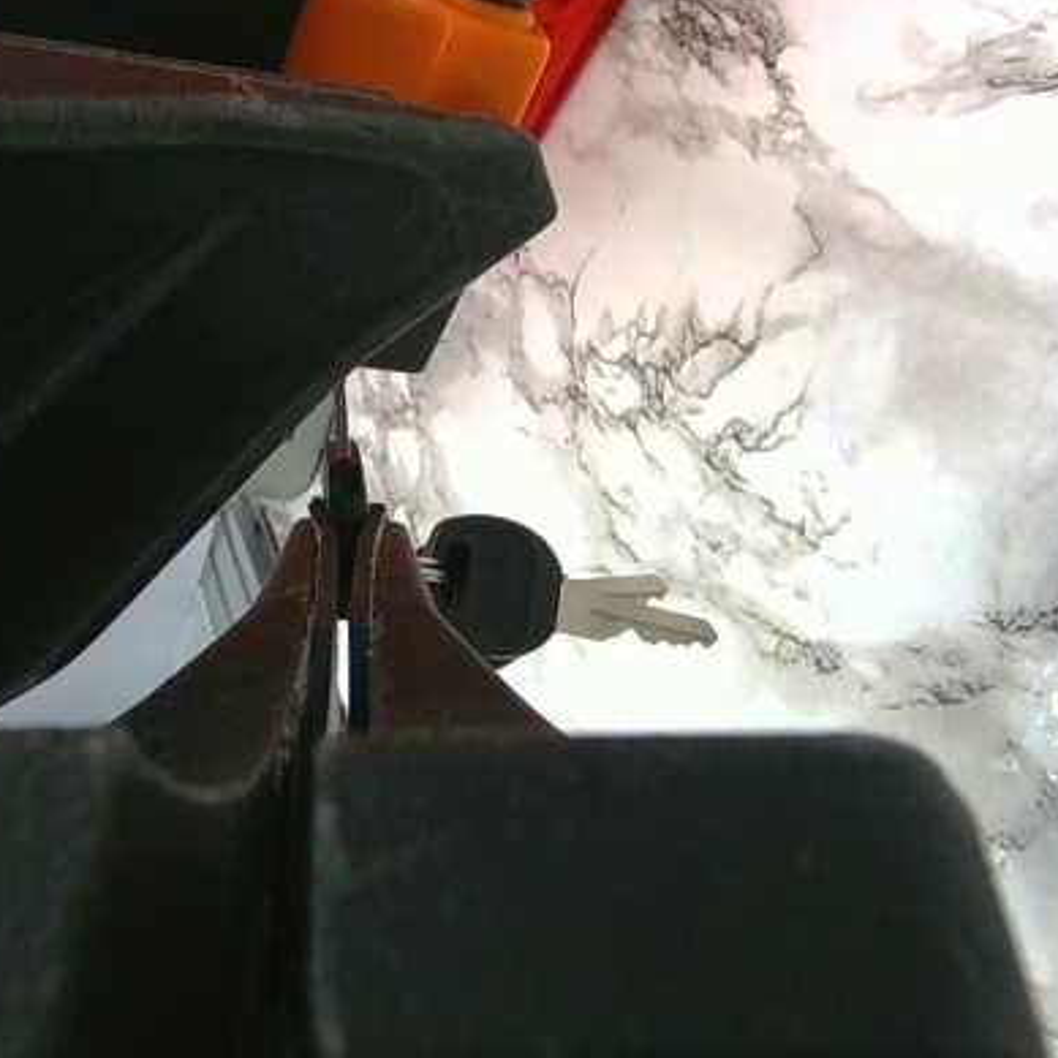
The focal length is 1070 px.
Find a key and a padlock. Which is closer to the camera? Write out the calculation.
Key: at (493, 569), depth: about 16.9 cm
Padlock: at (422, 17), depth: about 10.7 cm
Compare the depths: 10.7 < 16.9
Answer: padlock
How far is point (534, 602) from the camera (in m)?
0.170
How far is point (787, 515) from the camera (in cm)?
24.7
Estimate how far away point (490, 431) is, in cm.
39.0
